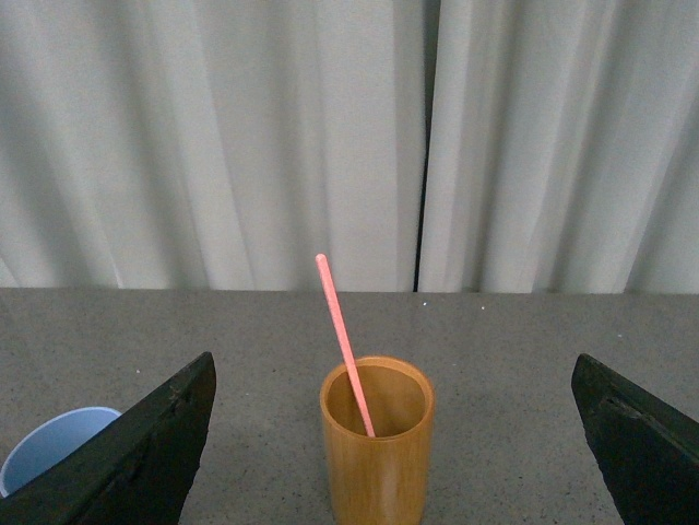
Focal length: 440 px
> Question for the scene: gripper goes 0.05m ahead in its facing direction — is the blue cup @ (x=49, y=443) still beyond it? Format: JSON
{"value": true}
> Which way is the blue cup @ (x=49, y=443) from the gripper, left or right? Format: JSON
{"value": "left"}
